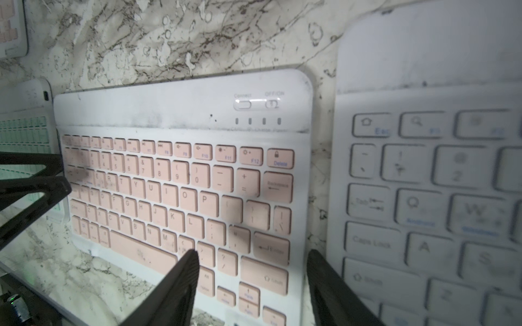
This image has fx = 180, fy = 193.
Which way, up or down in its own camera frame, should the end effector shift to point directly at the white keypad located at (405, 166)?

Up

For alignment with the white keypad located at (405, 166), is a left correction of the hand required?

No

